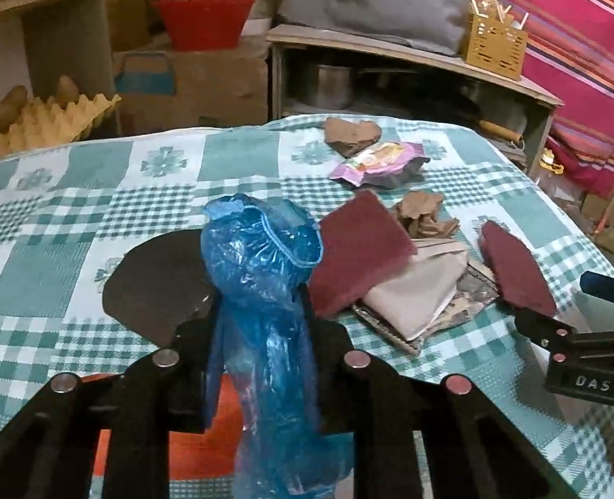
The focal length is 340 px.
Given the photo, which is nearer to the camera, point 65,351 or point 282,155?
point 65,351

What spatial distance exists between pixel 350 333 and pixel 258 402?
0.120 m

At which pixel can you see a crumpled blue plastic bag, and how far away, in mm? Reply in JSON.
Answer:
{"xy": [269, 302], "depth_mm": 98}

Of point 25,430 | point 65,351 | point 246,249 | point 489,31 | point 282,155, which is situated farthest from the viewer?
point 489,31

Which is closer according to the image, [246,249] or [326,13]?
[246,249]

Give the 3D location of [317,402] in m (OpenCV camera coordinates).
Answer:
(0.003, 0.034, 0.069)

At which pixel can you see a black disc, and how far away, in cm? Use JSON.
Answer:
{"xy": [157, 281], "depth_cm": 16.0}

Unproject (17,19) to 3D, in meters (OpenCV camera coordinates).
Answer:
(-0.664, -0.528, 0.422)

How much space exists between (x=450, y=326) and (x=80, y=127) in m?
0.633

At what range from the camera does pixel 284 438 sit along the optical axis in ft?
0.285

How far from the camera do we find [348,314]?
8.42 inches

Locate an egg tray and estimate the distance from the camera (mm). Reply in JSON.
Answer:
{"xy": [42, 128], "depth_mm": 461}

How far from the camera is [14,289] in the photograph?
0.593ft

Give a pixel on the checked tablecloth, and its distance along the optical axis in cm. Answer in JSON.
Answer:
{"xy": [42, 248], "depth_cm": 21.4}

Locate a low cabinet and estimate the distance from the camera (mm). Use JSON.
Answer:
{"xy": [413, 57], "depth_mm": 627}

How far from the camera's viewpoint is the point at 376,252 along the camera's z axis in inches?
7.61

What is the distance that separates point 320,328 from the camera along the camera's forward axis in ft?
0.301

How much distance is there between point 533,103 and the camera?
690 millimetres

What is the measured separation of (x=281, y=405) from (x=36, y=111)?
31.12 inches

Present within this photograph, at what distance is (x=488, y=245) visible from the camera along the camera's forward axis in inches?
9.49

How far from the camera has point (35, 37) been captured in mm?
473

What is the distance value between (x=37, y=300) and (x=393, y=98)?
0.991 meters
